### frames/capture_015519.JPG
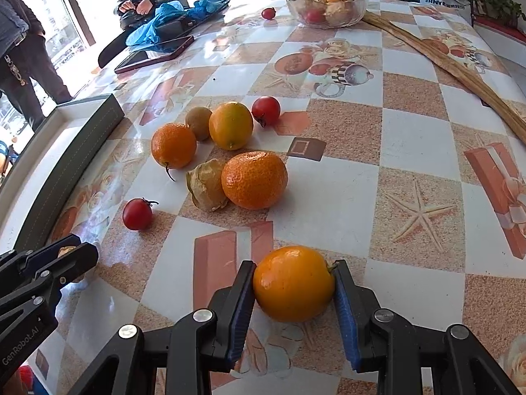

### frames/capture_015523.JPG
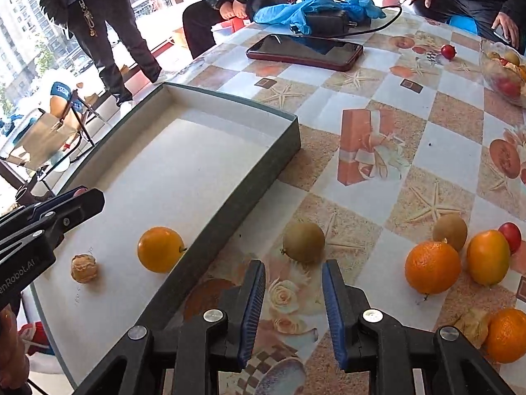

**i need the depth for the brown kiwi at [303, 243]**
16 centimeters.

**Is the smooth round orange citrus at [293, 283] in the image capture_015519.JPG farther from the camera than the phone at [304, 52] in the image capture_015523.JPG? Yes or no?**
No.

